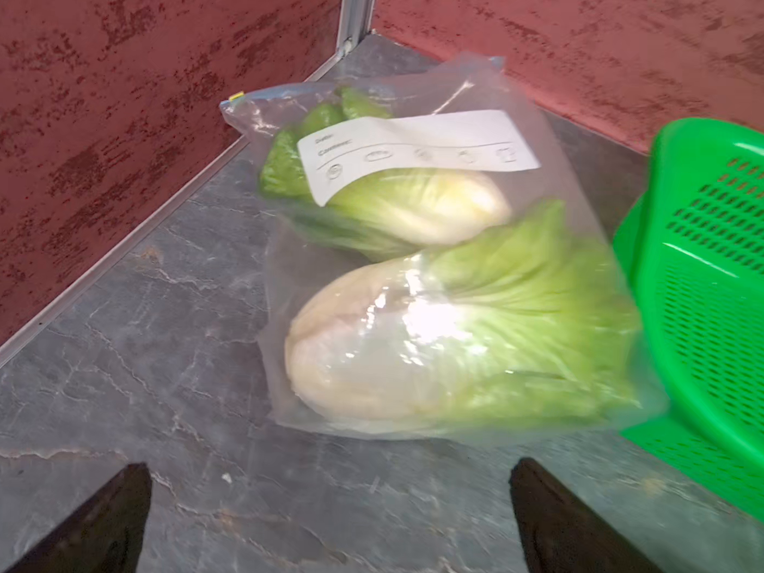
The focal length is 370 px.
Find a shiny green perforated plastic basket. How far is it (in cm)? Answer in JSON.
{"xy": [734, 242], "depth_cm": 31.9}
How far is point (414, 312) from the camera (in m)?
0.176
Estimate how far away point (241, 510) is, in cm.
20.8
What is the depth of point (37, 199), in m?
0.255
